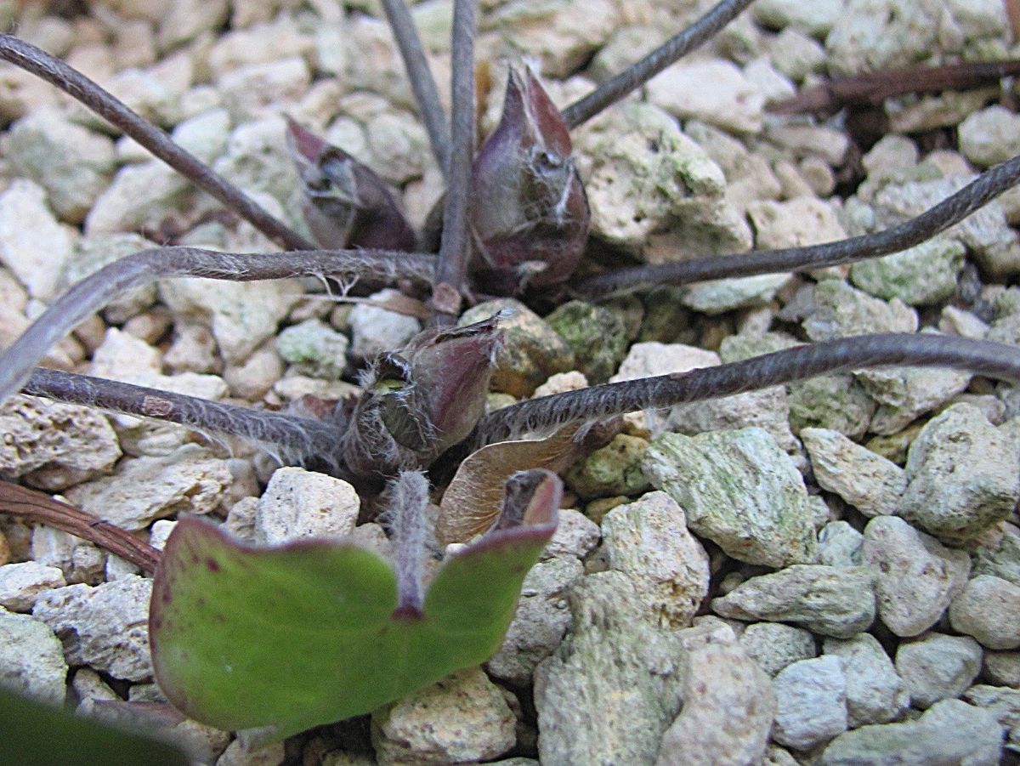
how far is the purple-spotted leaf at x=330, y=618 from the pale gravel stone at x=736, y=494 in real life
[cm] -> About 2.6 cm.
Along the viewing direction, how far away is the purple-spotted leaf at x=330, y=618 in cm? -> About 6.3 cm.
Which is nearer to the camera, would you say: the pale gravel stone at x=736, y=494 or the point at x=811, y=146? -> The pale gravel stone at x=736, y=494.
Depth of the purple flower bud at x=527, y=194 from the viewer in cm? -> About 8.6 cm.
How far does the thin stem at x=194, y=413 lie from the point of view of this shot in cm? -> About 7.7 cm.
